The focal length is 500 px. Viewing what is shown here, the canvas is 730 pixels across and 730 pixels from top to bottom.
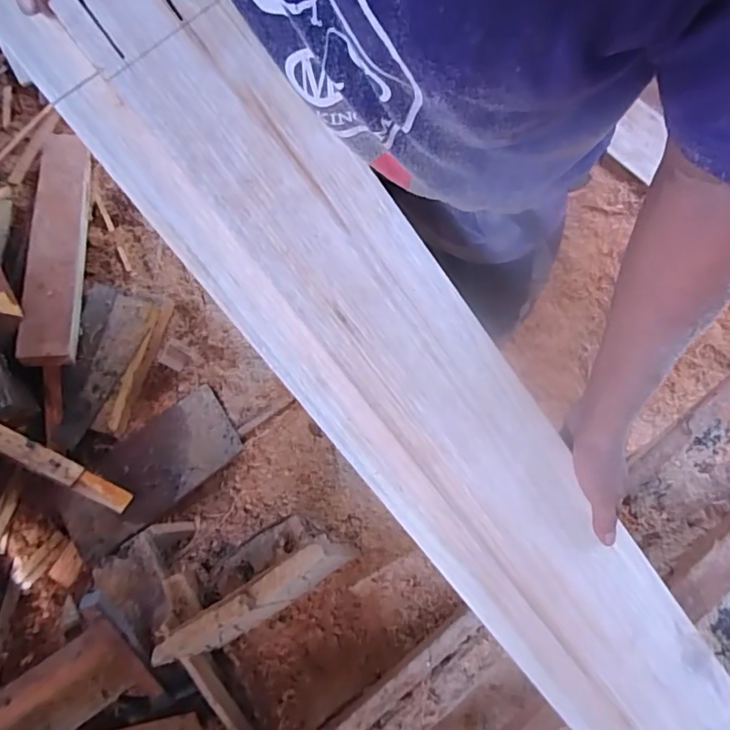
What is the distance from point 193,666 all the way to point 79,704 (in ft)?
0.660

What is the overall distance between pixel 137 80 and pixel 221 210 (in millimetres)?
113

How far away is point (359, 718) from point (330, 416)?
1.621 ft

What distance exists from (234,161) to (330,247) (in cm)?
10.2

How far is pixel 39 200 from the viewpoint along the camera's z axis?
1408 millimetres

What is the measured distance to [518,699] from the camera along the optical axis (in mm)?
694

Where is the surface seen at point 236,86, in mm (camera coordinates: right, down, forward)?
(-101, -223, 405)

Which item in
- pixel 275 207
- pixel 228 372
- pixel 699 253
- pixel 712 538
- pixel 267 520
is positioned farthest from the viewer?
pixel 228 372

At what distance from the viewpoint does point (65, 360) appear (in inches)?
49.09

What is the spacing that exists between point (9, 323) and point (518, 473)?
1246 mm

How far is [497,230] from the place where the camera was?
0.520m

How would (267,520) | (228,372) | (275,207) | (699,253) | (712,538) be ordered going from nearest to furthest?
(699,253), (275,207), (712,538), (267,520), (228,372)

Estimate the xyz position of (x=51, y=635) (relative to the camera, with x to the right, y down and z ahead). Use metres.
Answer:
(-0.682, 0.592, 1.166)

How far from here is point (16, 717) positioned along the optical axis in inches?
33.18

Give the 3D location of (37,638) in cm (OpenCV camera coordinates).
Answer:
(-71.0, 59.6, 116.2)

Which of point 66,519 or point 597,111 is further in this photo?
point 66,519

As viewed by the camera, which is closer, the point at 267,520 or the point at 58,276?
the point at 267,520

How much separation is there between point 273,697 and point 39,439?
0.783 m

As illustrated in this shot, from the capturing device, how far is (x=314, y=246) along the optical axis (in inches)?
16.84

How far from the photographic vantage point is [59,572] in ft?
3.963

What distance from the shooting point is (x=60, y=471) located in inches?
44.51

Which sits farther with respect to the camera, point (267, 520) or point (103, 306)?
point (103, 306)

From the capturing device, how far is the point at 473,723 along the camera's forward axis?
732mm
